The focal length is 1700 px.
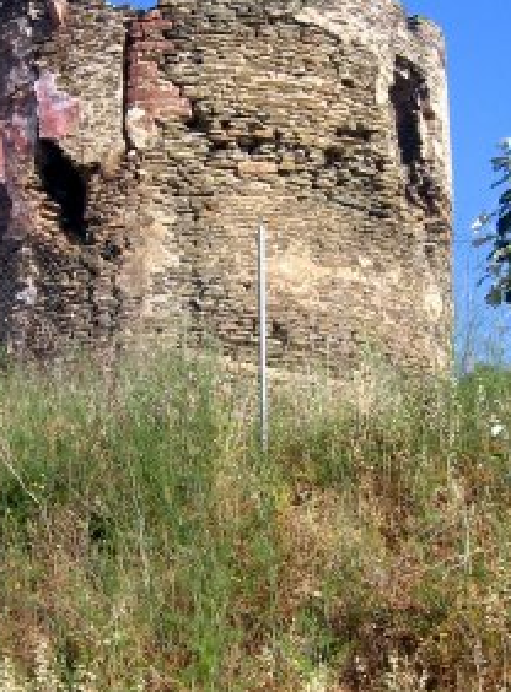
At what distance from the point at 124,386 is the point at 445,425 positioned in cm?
183

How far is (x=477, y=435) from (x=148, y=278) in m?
3.89

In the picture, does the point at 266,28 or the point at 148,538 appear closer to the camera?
the point at 148,538

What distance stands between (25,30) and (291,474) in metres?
5.23

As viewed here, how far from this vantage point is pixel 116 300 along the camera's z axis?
37.5 feet

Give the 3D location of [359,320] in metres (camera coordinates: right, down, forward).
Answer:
(0.72, -0.18, 11.72)

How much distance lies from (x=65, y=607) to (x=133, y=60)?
587 cm

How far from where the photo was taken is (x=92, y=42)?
12.0 metres

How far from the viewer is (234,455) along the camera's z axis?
8.15 metres

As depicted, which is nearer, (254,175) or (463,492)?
(463,492)

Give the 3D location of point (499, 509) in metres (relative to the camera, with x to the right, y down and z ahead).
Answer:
(1.08, 0.72, 7.53)

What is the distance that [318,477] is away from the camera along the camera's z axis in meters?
8.13

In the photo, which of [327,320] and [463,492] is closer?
[463,492]

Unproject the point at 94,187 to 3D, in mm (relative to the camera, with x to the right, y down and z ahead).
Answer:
(-1115, -1099, 11771)

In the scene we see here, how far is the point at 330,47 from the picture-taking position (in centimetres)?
1219

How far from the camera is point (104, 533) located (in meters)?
7.77

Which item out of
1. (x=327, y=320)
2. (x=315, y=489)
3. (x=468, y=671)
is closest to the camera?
(x=468, y=671)

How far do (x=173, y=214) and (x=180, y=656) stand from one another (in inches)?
210

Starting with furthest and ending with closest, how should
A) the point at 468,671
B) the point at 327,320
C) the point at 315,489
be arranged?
the point at 327,320 → the point at 315,489 → the point at 468,671

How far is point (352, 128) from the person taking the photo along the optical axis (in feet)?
39.9

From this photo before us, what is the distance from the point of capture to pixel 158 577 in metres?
7.16

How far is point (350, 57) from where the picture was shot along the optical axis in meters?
12.3

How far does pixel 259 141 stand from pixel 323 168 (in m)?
0.51
